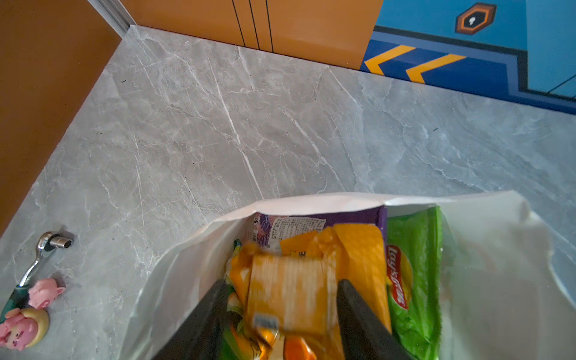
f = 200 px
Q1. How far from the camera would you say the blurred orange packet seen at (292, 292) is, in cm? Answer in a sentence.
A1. The scene depth at the blurred orange packet seen at (292, 292) is 10.2 centimetres.

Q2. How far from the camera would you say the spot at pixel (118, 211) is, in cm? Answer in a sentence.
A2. The scene depth at the spot at pixel (118, 211) is 38.7 centimetres.

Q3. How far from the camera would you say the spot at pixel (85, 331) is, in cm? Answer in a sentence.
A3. The scene depth at the spot at pixel (85, 331) is 33.5 centimetres.

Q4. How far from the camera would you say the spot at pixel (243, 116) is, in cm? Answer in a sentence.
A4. The scene depth at the spot at pixel (243, 116) is 42.0 centimetres.

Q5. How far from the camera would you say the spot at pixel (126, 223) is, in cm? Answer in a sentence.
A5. The scene depth at the spot at pixel (126, 223) is 37.9 centimetres.

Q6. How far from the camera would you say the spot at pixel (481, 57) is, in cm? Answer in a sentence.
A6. The scene depth at the spot at pixel (481, 57) is 34.5 centimetres.

